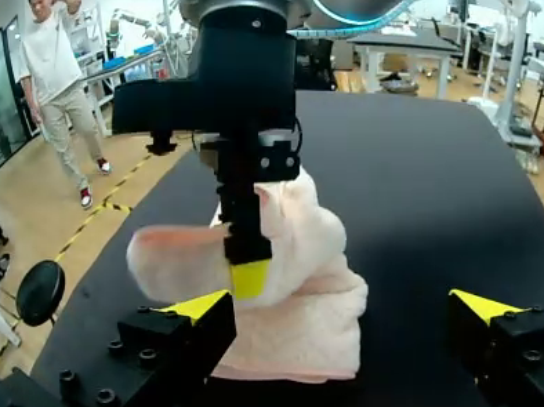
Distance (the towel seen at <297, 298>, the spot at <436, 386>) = 15.5cm
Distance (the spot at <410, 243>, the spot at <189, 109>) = 30.2cm
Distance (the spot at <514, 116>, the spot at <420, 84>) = 116.9cm
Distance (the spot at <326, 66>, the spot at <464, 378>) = 190.8cm
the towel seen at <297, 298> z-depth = 24.4cm
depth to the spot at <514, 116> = 174.5cm
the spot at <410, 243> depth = 33.3cm
